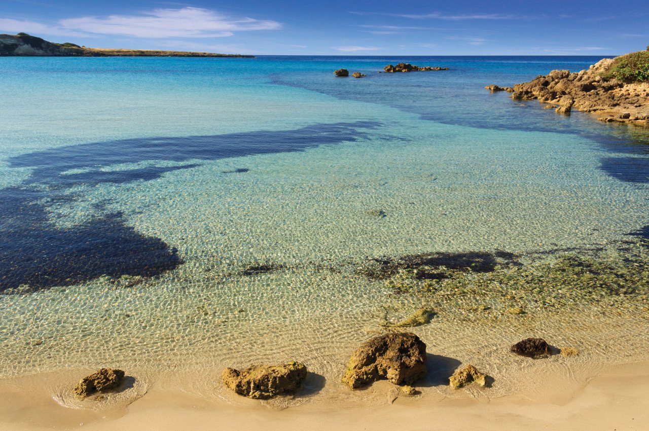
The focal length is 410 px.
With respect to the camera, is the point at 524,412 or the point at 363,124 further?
the point at 363,124

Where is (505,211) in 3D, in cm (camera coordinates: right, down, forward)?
(478, -10, 1088)

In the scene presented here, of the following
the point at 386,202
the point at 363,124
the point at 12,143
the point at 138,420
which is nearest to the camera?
the point at 138,420

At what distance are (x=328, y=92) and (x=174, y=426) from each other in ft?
127

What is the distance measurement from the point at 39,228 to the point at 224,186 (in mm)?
4823

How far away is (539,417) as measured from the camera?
15.6ft

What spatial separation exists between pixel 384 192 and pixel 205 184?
5437 mm

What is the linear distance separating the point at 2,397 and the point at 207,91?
36515 mm

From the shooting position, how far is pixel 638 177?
13.8m

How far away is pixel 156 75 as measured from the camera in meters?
57.2

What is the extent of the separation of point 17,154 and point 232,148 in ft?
25.6

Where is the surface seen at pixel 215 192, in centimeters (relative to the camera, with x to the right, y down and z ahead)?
(-315, -67, 1196)

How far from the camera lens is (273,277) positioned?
779 cm

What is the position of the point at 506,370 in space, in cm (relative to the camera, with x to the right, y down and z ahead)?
(243, 207, 551)

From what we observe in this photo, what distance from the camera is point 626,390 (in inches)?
203

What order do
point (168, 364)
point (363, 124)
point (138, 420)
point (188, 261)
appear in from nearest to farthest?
1. point (138, 420)
2. point (168, 364)
3. point (188, 261)
4. point (363, 124)

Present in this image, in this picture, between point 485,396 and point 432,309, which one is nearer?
point 485,396

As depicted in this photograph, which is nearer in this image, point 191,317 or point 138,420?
point 138,420

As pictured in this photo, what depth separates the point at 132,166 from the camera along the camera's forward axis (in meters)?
14.4

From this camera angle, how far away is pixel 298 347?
5.96 m

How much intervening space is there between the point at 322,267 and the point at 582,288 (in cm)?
475

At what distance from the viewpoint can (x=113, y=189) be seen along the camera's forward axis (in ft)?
38.9

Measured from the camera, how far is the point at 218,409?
482cm
